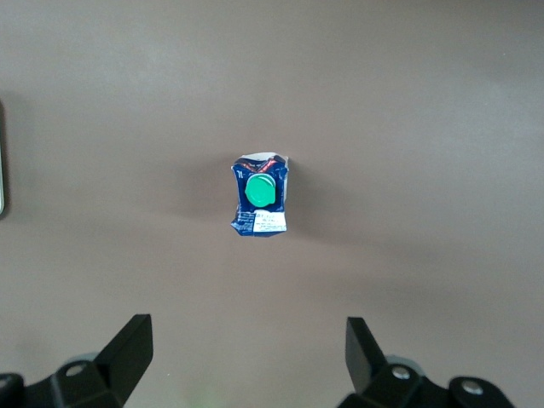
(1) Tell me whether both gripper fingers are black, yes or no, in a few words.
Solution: Yes, both are black.
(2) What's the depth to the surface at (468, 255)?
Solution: 545 mm.
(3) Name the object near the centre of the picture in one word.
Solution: Carton
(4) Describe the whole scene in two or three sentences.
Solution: A small, mostly blue carton with a round green cap sits on a plain, greyish surface. Two black gripper fingers reach in from the bottom corners of the picture. Part of another object is just visible at the left edge.
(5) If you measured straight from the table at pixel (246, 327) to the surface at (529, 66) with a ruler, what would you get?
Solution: 612 mm.
